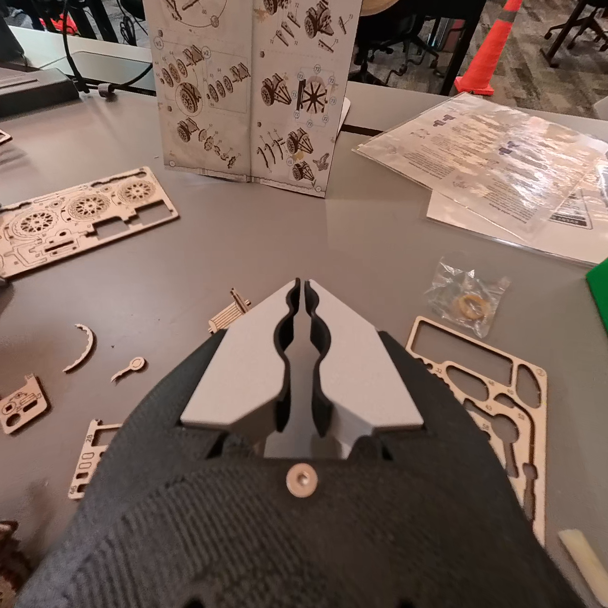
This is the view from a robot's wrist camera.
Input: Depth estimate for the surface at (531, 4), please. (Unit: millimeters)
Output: 4029 millimeters.
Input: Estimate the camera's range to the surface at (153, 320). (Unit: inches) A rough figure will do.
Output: 7 inches.
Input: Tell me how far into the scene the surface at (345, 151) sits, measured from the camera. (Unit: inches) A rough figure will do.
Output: 13 inches.
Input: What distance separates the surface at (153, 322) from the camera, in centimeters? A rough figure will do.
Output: 19 centimeters.
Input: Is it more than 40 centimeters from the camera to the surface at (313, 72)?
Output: No.
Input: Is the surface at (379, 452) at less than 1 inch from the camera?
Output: No.
